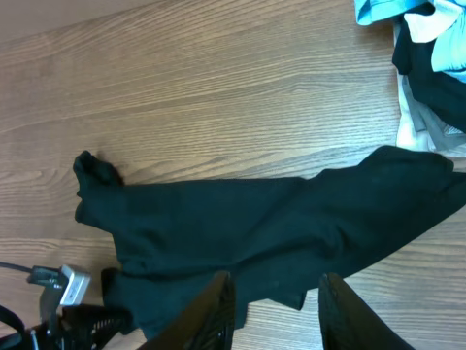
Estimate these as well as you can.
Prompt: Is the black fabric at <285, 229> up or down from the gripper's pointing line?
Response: down

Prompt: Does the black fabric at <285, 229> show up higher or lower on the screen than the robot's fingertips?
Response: higher

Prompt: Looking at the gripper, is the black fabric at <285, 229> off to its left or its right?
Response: right

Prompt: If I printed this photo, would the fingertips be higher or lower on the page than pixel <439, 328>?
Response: higher

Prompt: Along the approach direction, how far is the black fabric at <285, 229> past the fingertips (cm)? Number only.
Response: 26.7

